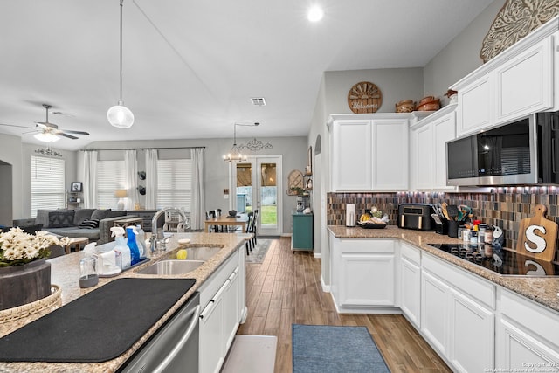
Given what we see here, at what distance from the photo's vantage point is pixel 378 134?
10.1 feet

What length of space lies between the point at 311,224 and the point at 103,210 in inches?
207

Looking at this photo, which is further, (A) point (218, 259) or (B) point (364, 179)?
(B) point (364, 179)

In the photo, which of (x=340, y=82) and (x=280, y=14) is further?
(x=340, y=82)

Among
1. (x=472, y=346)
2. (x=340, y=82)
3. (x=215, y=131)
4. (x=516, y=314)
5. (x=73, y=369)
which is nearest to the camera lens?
(x=73, y=369)

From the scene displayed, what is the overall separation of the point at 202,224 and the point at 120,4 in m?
6.29

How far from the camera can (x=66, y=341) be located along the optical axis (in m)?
0.80

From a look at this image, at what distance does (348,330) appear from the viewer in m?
2.49

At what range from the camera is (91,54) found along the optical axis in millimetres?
2947

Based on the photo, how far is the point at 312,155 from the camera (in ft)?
18.5

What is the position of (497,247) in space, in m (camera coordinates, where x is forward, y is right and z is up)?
(2.02, 1.72, -0.48)

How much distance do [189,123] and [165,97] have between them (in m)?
1.76

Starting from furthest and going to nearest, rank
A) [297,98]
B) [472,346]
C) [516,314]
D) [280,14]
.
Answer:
[297,98], [280,14], [472,346], [516,314]

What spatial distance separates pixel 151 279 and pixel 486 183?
2.29 m

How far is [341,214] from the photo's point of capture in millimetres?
3396

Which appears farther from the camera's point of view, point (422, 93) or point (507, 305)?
point (422, 93)

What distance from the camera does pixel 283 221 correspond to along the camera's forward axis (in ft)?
24.6

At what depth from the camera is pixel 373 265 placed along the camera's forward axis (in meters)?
2.72

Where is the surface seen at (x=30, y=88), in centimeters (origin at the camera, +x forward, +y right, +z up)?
(392, -382, 150)

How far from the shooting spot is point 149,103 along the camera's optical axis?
15.4 ft

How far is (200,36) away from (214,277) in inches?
93.2

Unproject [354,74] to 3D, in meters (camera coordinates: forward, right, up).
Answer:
(3.40, 0.99, 1.48)

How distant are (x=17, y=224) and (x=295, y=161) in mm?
6755
